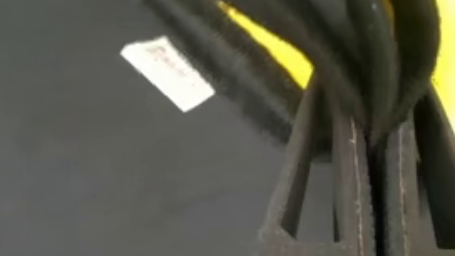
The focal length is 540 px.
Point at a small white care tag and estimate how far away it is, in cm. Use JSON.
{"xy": [153, 56], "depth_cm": 24.0}
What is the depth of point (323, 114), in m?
0.115
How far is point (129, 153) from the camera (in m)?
0.245
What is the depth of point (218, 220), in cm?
26.2
